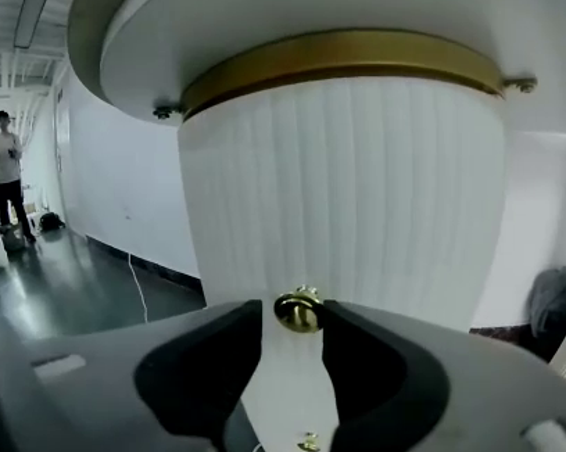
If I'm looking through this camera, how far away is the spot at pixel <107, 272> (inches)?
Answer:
About 50.0 in
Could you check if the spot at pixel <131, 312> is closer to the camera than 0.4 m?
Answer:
No
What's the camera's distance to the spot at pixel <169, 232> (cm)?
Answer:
About 103.2 cm
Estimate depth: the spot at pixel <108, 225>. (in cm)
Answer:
About 139.5 cm
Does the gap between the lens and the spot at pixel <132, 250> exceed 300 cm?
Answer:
No
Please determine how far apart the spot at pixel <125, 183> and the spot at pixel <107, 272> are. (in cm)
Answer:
About 68.5 cm
